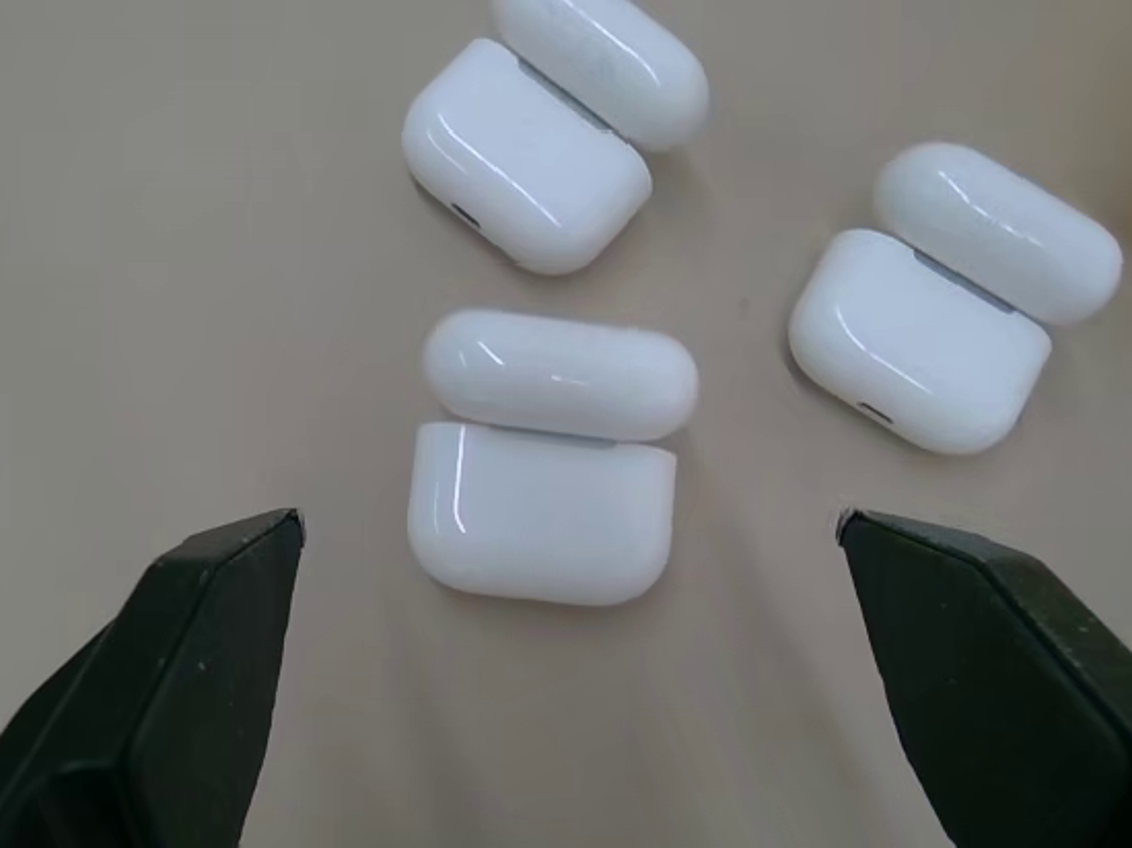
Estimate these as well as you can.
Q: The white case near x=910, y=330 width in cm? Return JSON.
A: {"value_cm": 4}
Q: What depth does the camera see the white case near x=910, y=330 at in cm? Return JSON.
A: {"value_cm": 15}
